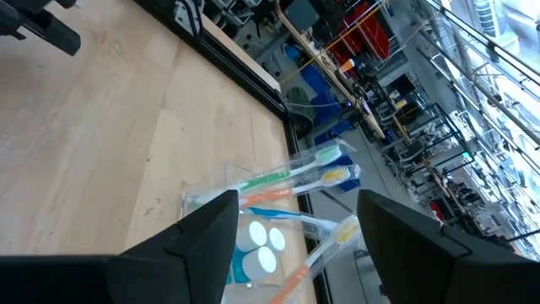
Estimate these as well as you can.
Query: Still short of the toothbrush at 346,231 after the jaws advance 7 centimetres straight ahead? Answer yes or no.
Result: yes
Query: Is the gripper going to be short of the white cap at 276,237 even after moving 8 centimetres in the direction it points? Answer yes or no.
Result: yes
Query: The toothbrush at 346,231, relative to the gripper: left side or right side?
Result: right
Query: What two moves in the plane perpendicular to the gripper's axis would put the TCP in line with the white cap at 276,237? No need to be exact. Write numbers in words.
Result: one centimetre left, eleven centimetres down
